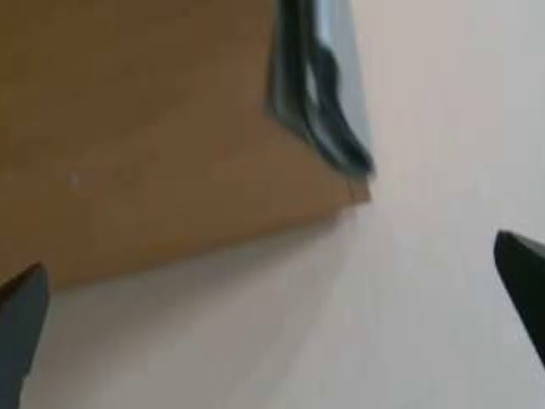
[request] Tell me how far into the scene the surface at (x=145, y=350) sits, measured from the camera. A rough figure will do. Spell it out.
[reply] forty-nine centimetres
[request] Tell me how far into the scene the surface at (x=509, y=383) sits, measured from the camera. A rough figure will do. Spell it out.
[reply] thirty-nine centimetres
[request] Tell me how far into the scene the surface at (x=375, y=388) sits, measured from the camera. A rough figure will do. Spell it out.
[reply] forty-one centimetres
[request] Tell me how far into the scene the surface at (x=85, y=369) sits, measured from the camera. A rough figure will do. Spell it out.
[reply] fifty-two centimetres
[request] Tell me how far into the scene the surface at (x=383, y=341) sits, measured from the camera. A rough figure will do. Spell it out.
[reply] forty-two centimetres
